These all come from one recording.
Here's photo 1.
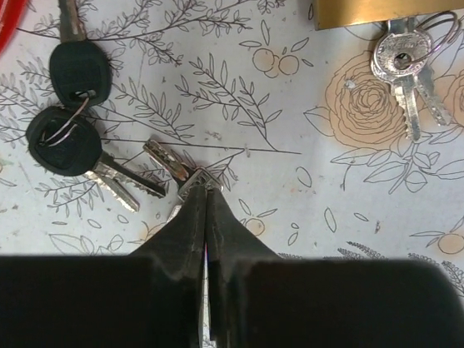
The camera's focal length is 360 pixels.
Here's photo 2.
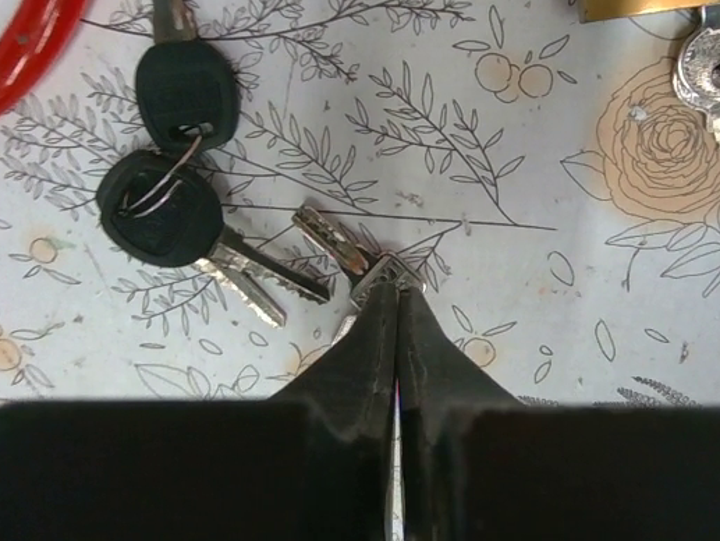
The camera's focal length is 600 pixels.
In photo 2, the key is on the left.
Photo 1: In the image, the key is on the left.
